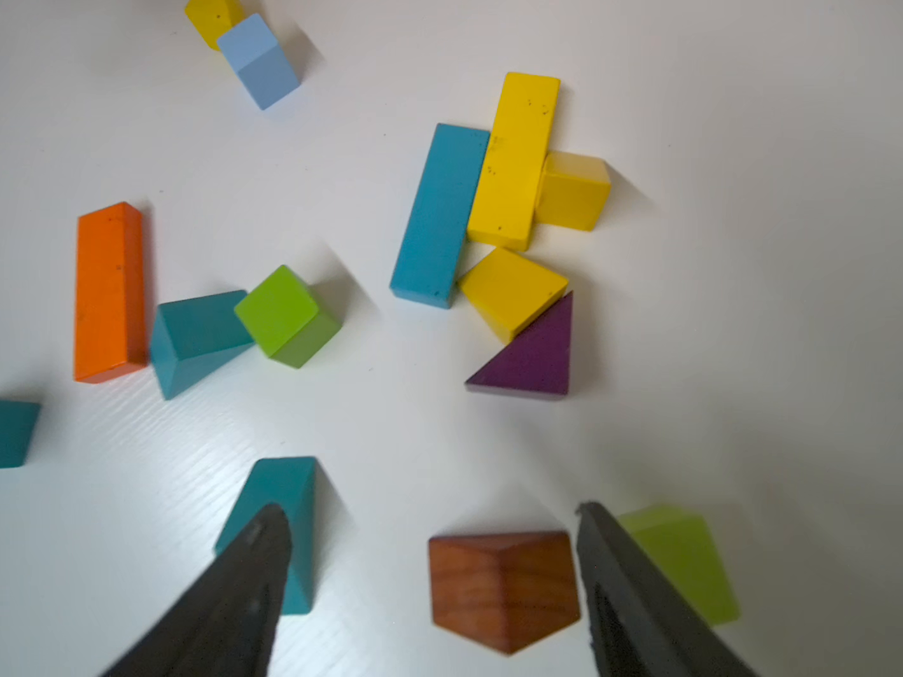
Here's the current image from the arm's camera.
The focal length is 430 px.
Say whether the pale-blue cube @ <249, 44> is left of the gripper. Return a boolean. true
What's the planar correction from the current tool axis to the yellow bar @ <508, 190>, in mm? right: 39 millimetres / up: 33 millimetres
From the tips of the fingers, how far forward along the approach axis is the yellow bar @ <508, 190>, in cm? 15.0 centimetres
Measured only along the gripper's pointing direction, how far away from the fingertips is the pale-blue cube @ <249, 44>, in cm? 21.6 centimetres
